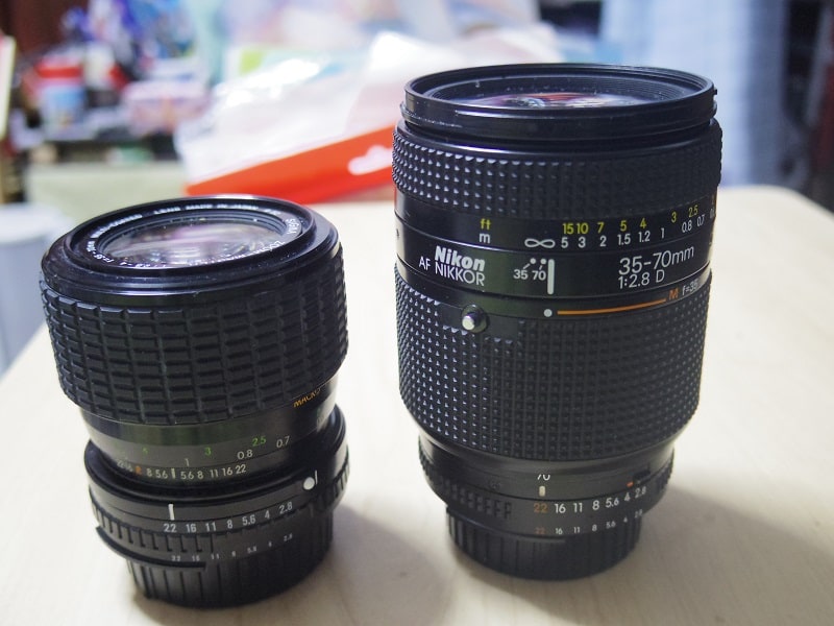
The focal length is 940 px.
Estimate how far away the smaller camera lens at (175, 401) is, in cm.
22.6
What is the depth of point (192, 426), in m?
0.193
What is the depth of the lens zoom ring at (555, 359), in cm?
22.7
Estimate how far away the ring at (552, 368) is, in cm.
22.7
